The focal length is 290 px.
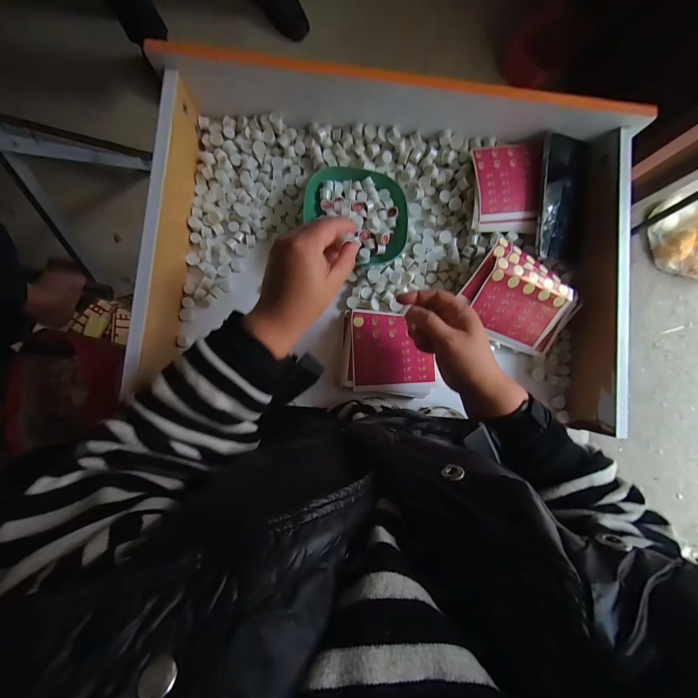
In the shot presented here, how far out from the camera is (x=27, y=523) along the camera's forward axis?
208 millimetres

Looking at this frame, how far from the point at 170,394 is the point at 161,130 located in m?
0.316

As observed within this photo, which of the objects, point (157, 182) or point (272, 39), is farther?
point (272, 39)

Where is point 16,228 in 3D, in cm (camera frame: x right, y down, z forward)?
(-101.3, -36.8, 89.6)

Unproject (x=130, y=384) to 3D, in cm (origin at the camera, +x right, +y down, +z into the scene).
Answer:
(-23.9, 3.8, 32.3)

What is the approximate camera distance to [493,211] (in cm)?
39.9

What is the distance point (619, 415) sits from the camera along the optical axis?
355 millimetres

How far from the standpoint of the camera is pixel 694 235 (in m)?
0.942

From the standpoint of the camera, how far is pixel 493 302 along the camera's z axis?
0.391 metres

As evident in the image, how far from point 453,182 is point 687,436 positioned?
1.347 meters

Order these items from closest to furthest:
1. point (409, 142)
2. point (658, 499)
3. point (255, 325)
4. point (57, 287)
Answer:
point (255, 325) → point (409, 142) → point (57, 287) → point (658, 499)

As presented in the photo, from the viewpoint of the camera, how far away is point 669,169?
67.7cm

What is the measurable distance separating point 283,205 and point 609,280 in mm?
442

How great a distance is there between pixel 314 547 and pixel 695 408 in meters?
1.546

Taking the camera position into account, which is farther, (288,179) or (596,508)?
(288,179)

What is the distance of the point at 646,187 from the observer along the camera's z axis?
730 mm

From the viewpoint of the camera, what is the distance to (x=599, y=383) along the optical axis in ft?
1.244

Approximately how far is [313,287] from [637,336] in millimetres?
1341

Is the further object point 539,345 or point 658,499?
point 658,499

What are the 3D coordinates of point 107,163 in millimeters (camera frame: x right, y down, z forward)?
(-589, -454, 719)

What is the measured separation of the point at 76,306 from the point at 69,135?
22.08 inches

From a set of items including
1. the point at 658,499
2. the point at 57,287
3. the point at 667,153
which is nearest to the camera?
the point at 667,153

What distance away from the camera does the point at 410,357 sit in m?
0.396
